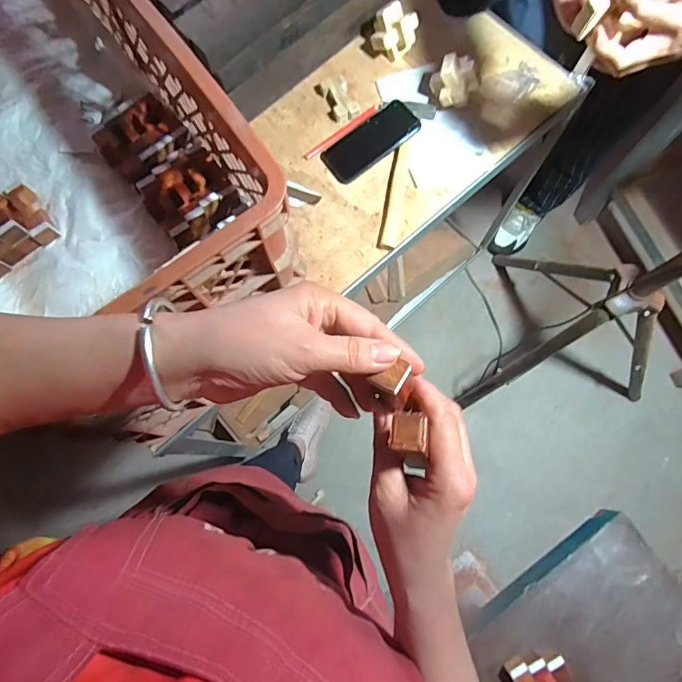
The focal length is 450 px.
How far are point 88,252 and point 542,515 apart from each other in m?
1.383

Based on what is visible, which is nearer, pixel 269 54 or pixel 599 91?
pixel 269 54

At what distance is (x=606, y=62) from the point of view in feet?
1.720

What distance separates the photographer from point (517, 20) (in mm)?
817

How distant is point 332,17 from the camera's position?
2.613 ft

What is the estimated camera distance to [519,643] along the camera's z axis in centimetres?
58.0

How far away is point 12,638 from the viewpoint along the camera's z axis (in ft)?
0.611

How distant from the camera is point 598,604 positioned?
23.27 inches

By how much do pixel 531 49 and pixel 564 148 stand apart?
0.447 meters

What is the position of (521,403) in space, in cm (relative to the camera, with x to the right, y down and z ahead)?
(57.2, 19.7, 143.6)

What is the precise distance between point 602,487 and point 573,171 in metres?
0.923

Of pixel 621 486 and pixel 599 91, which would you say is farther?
pixel 621 486

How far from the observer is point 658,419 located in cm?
141.4

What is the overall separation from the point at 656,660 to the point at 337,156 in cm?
85.4

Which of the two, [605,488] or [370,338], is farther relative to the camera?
[605,488]

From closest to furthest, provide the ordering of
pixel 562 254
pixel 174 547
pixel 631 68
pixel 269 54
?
pixel 174 547 < pixel 631 68 < pixel 269 54 < pixel 562 254

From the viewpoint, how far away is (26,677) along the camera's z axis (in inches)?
7.01

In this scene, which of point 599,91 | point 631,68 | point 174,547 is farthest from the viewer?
point 599,91

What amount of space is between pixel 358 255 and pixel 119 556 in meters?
0.571

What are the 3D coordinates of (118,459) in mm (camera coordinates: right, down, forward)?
(-696, 370, 1411)

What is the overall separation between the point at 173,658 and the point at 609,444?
1.522m

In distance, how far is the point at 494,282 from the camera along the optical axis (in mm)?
1536

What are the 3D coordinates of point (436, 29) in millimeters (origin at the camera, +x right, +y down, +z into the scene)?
(177, -578, 840)
